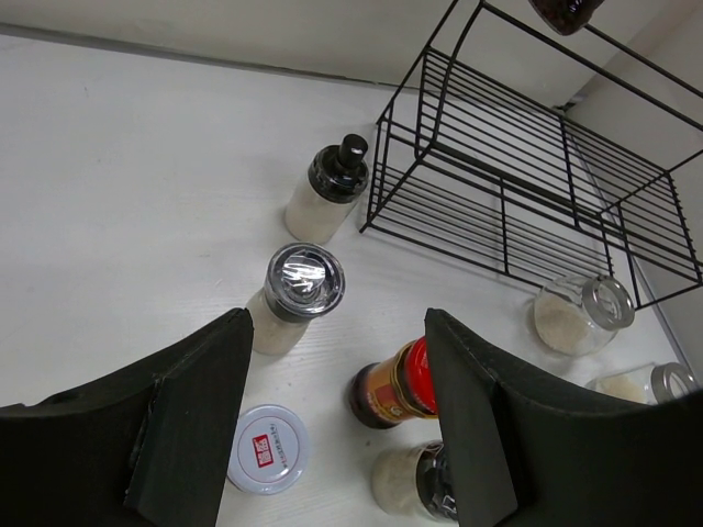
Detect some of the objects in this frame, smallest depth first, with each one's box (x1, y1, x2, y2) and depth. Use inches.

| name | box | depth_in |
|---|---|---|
| jar with white lid | [227, 404, 310, 495] | 11.9 |
| glass jar with silver lid | [246, 243, 345, 356] | 12.6 |
| jar with white lid | [371, 441, 458, 522] | 13.4 |
| jar with red lid | [347, 337, 437, 429] | 13.4 |
| glass bottle with black cap | [284, 134, 369, 244] | 15.7 |
| jar with white lid | [587, 362, 698, 405] | 19.6 |
| jar with white lid | [534, 276, 635, 356] | 20.3 |
| black wire rack | [361, 0, 703, 309] | 28.1 |

